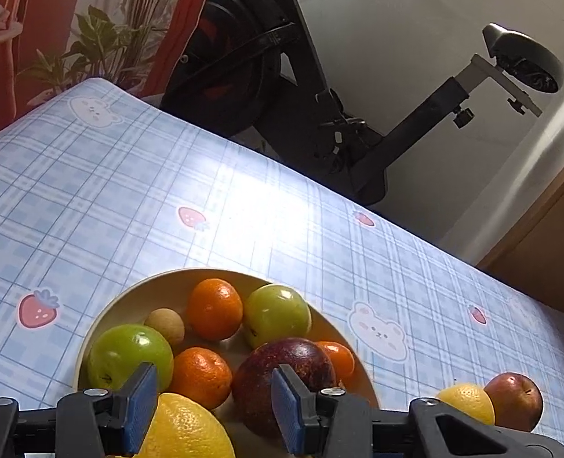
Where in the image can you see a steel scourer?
I can't answer that: there isn't a steel scourer in the photo.
i need the depth for the table at pixel (2, 249)
252mm
Where in the image do you see an exercise bike, and how far from the camera (in mm)?
(315, 70), 1086mm
